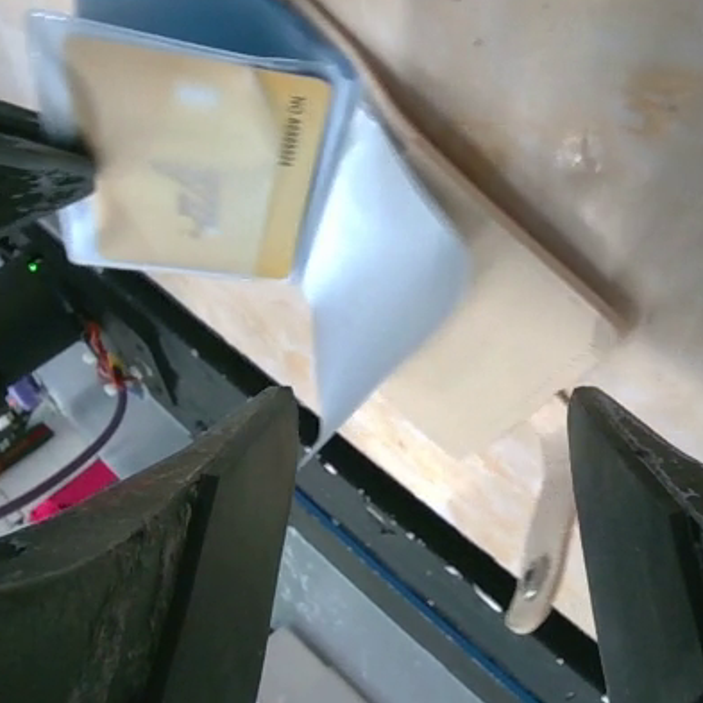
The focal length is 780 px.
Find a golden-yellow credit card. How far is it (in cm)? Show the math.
Position in the image: (203, 127)
Edge pixels: (88, 144), (310, 186)
Apparent size = sqrt((310 - 88)^2 + (186 - 144)^2) = 226 px
Physical size ≈ 5.1 cm
Depth = focal length * physical size / apparent size = 780 * 5.1 / 226 = 17.6 cm
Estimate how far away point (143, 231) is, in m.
0.199
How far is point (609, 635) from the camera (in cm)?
11.4
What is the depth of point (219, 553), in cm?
9.5
